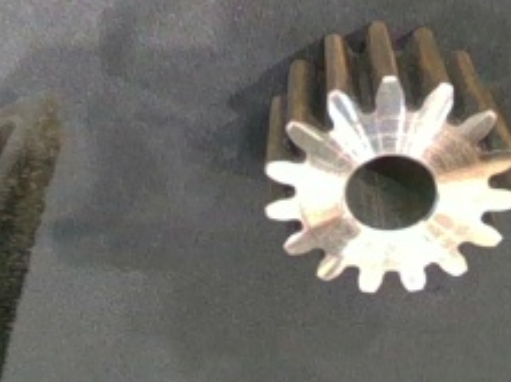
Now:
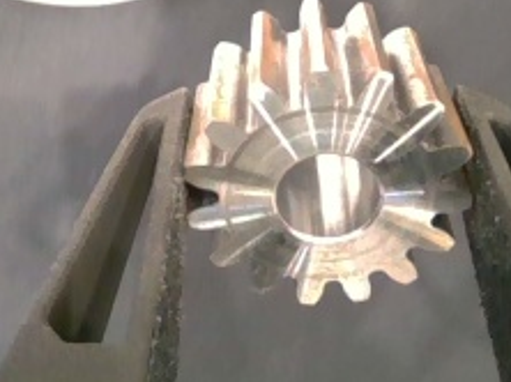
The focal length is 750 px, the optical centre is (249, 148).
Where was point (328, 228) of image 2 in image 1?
moved
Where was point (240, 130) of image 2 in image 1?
moved
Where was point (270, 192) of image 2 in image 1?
moved
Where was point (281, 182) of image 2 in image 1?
moved
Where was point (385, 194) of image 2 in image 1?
moved
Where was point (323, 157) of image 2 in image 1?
moved
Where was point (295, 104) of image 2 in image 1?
moved
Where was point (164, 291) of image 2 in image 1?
on the gripper
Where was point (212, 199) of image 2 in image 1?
on the gripper
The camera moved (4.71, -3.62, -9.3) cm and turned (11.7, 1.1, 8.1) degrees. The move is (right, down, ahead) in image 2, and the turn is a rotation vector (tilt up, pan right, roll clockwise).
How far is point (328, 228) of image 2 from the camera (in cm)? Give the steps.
Match in image 1: it moved, so can't triangulate
Depth ≈ 11.0 cm
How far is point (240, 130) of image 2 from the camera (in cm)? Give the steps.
Match in image 1: it moved, so can't triangulate
Depth ≈ 10.4 cm
